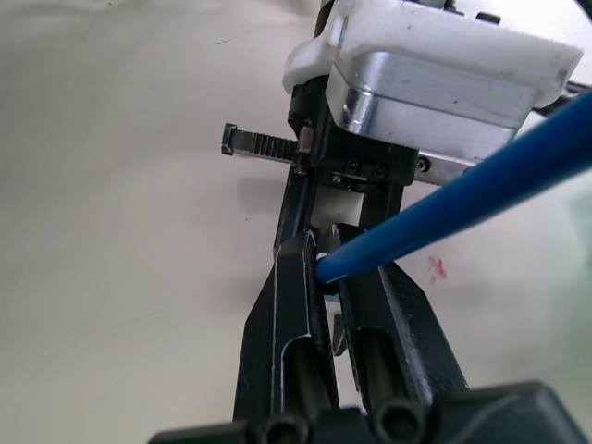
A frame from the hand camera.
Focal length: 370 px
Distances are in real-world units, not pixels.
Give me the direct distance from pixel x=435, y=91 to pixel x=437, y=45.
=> 0.9 cm
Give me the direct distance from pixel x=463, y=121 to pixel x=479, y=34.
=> 1.7 cm
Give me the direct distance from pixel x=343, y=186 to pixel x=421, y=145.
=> 6.2 cm
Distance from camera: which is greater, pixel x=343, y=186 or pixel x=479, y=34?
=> Pixel x=343, y=186
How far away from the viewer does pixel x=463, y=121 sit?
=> 7.9 cm
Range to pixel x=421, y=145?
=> 8.2 cm
